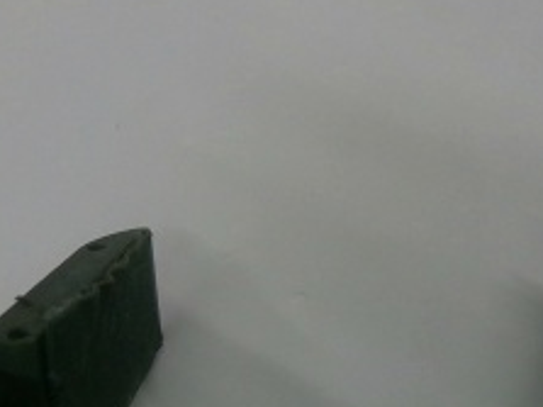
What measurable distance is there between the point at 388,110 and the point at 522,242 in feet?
0.15

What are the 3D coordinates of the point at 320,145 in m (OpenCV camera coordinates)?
(0.012, -0.014, 0.130)

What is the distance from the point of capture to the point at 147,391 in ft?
0.37

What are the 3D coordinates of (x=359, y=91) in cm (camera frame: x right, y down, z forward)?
(2.2, -2.8, 13.4)

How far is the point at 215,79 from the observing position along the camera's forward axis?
0.453ft

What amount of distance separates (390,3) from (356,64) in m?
0.02

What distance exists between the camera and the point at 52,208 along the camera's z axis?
0.13m

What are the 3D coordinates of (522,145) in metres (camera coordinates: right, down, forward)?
(0.062, -0.014, 0.125)

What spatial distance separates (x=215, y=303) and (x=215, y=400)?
21 mm

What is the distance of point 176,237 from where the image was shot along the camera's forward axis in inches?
4.90

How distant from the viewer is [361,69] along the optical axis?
0.14m

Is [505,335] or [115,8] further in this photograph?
[115,8]

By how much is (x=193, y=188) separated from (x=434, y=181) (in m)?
0.06

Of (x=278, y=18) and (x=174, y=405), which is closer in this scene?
(x=174, y=405)

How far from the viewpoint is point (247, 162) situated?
130 mm

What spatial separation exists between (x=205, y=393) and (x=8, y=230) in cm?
6.0

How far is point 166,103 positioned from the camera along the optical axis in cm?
13.7

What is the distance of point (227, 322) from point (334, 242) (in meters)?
0.03

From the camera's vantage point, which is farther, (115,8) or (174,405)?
(115,8)

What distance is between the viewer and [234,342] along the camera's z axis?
0.376 feet

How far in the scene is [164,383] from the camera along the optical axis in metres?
0.11
